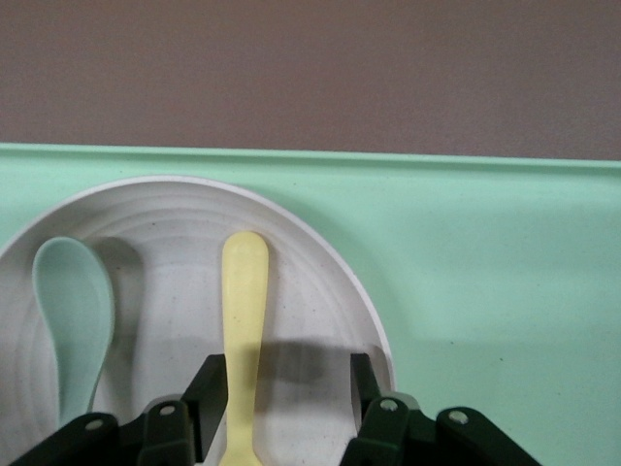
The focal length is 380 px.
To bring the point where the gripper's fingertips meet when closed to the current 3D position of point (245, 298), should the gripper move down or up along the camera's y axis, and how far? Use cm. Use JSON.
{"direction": "up", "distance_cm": 3.0}

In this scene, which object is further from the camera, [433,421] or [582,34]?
[582,34]

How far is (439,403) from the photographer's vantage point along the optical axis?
185mm

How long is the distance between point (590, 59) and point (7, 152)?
289 millimetres

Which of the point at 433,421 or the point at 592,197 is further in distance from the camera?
the point at 592,197

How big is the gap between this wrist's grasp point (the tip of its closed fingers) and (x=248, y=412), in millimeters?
33

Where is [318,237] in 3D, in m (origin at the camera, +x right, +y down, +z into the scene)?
(0.002, 0.001, 0.157)

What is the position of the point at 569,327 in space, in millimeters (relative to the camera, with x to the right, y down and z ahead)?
(124, 45, 180)

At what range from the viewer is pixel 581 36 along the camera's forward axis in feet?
0.580

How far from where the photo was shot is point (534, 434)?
18.2cm

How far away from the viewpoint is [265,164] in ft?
0.604

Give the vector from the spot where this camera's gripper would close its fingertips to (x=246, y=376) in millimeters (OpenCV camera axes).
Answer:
(-20, 7, 12)

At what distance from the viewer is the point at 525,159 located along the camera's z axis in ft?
0.570

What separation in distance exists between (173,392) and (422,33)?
0.215 meters

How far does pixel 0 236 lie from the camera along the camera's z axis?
0.192 metres

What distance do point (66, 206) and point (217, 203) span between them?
65mm

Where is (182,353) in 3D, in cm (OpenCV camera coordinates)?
(-6.5, 5.9, 18.6)

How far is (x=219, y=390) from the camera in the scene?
0.147m

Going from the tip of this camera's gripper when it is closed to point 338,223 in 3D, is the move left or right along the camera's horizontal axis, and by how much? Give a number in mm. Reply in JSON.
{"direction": "right", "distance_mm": 23}

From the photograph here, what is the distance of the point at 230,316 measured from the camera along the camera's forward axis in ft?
0.576

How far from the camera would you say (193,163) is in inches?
7.28

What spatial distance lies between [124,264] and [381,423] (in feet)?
0.471

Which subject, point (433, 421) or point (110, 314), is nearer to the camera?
point (433, 421)

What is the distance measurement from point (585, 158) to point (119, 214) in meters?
0.224

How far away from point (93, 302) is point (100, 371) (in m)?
0.032
